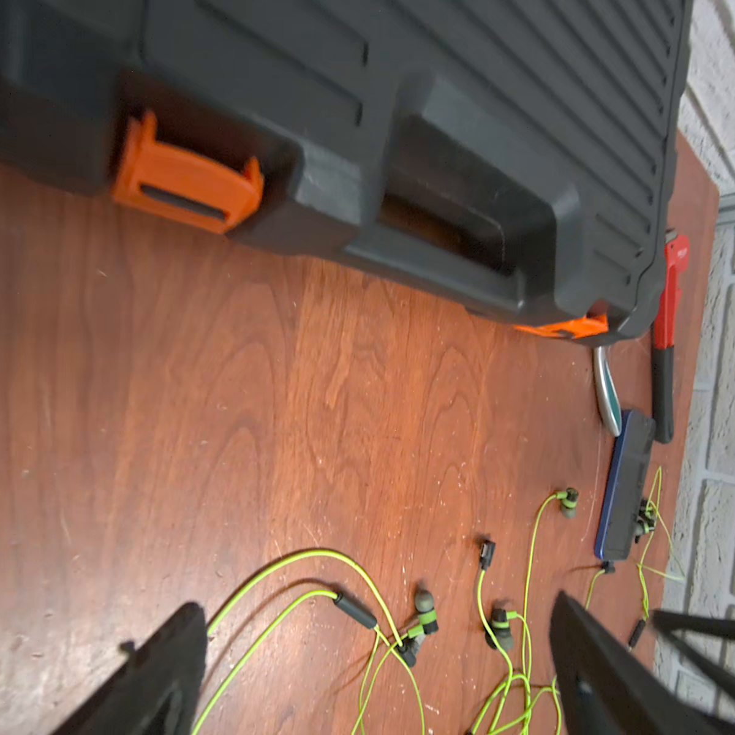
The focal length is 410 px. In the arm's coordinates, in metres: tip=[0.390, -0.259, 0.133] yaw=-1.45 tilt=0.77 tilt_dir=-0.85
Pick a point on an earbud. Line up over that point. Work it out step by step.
Earbud: pixel (567, 496)
Where the gripper would land: (220, 483)
Offset right in the picture ≈ 0.289 m
Offset up in the picture ≈ -0.064 m
Picture right, in the arm's axes = (cos(yaw), sin(yaw)) = (cos(-1.45), sin(-1.45)) = (0.121, -0.993)
Picture up, in the arm's axes = (-sin(yaw), cos(yaw)) = (0.993, 0.121)
Move = offset right × picture right + offset up × picture up = 0.289 × (0.121, -0.993) + (-0.064) × (0.993, 0.121) = (-0.029, -0.295) m
Target = tip + move = (0.390, -0.259) + (-0.029, -0.295) = (0.361, -0.554) m
Distance to move = √((-0.029)² + (-0.295)²) = 0.296 m
Already lined up (within 0.02 m)? 0.296 ≥ 0.02, so no
